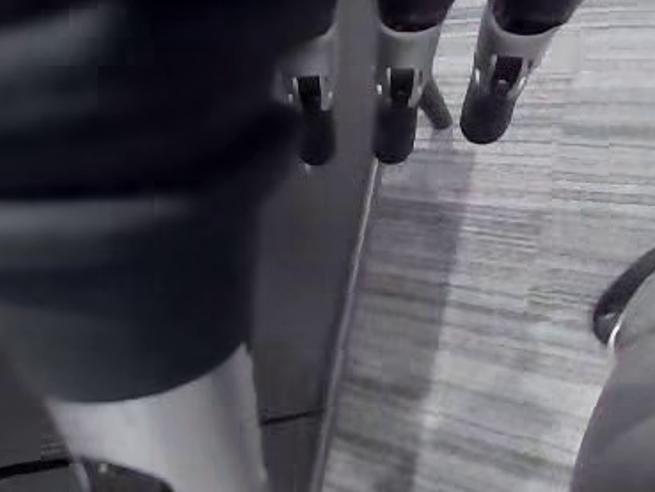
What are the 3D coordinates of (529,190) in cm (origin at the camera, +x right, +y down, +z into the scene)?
(23.6, -6.4, 64.1)

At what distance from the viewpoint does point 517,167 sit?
0.654 meters

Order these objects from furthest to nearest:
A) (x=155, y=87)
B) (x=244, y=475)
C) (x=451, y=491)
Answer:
(x=451, y=491) → (x=244, y=475) → (x=155, y=87)

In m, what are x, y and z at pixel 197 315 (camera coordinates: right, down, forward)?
(-0.016, 0.008, 0.065)

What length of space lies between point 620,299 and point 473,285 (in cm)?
15.3

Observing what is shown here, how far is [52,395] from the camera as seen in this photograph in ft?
0.211

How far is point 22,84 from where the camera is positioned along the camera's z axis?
4.7 centimetres

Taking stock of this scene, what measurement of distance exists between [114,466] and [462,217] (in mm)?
639

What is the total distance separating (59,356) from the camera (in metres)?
0.061

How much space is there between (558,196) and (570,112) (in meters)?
0.098

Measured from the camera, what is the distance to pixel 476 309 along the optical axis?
25.19 inches

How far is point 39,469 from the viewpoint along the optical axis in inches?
8.04

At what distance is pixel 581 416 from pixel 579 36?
1.416ft

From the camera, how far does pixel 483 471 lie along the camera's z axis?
59.7 centimetres

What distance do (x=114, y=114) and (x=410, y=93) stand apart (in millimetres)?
117

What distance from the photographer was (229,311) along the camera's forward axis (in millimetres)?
69

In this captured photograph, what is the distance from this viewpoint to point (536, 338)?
0.602 m

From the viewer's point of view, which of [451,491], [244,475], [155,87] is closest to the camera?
[155,87]

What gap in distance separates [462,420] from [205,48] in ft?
2.075

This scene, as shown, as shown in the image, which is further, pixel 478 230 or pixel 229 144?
pixel 478 230

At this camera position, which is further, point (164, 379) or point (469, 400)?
point (469, 400)

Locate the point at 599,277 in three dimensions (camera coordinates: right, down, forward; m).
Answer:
(0.291, 0.035, 0.586)

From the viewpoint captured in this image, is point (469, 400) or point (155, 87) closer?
point (155, 87)
